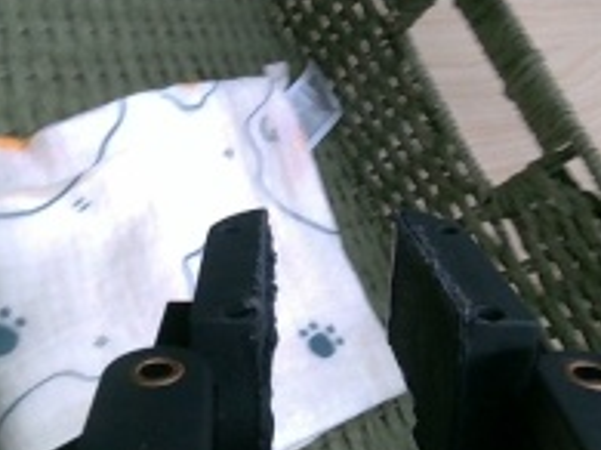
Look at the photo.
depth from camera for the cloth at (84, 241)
Approx. 9.3 inches

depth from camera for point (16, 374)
Approx. 8.2 inches

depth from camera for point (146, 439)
Approx. 2.4 inches

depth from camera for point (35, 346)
Approx. 8.5 inches

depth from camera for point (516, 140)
Approx. 17.4 inches

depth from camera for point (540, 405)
Approx. 2.8 inches

